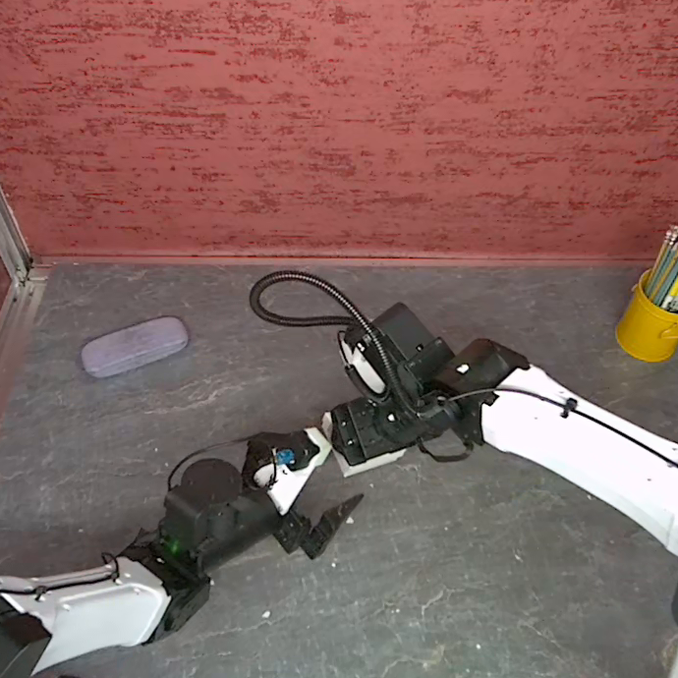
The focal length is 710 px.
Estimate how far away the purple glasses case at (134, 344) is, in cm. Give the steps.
Real size ≈ 17.1 cm
Opposite edges: (79, 362), (188, 327)
Apparent size = √((188 − 79)² + (362 − 327)²) = 114 px
Distance = focal length × real size ÷ apparent size = 710 × 17.1 ÷ 114 = 106.5 cm
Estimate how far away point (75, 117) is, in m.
1.044
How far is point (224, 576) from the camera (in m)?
0.888
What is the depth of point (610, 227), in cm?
121.0
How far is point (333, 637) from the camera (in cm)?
84.6
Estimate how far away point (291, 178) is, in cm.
112.2
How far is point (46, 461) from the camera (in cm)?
99.3
